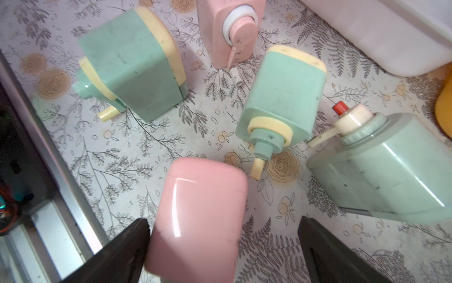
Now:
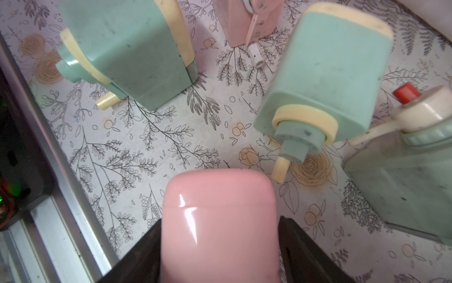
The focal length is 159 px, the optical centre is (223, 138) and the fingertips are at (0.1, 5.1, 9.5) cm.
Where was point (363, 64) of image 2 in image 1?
[306, 89]
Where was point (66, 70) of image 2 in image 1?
[81, 90]
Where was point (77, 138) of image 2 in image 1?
[78, 147]
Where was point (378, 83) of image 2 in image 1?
[317, 101]
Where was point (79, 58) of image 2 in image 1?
[94, 81]
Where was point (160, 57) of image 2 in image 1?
[159, 80]
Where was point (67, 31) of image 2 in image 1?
[86, 60]
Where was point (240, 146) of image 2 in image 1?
[224, 151]
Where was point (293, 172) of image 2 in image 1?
[268, 171]
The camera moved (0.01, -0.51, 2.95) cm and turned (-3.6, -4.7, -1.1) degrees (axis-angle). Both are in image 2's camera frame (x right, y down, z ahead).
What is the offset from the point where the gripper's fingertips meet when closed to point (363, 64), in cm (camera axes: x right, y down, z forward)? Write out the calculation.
In image 1: (306, 89)
Lens distortion: small
Corrected for the turn = (306, 89) rotated by (3.6, 4.7, 1.1) degrees = (327, 77)
Parallax in x = 327 - 363 = -36 px
Pixels from centre = 327 - 223 = 104 px
Depth = (focal length · move right - pixels from centre · move ahead) / parallax = (159 · 0.01 - 104 · 2.95) / (-36) = (1.59 - 306.8) / (-36) = -305.21 / (-36) = 8.5 cm
Right of the camera ≈ 7.5 cm
Down from the camera ≈ -3.7 cm
From the fingertips = (right, down, depth) - fingertips = (7.5, -3.7, 8.5) - (0.1, 5.1, 9.5) = (7.4, -8.8, -1.0) cm
Between the fingers? no
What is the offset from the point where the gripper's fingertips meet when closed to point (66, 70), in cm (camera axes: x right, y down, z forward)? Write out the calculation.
In image 1: (81, 90)
Lens distortion: small
Corrected for the turn = (81, 90) rotated by (3.6, 4.7, 1.1) degrees = (101, 80)
Parallax in x = 101 - 66 = 35 px
Pixels from centre = 101 - 223 = -122 px
Depth = (focal length · move right - pixels from centre · move ahead) / parallax = (159 · 0.01 - (-122) · 2.95) / 35 = (1.59 - (-359.9)) / 35 = 361.49 / 35 = 10.3 cm
Right of the camera ≈ -10.2 cm
Down from the camera ≈ -4.1 cm
From the fingertips = (right, down, depth) - fingertips = (-10.2, -4.1, 10.3) - (0.1, 5.1, 9.5) = (-10.3, -9.2, 0.8) cm
Between the fingers? no
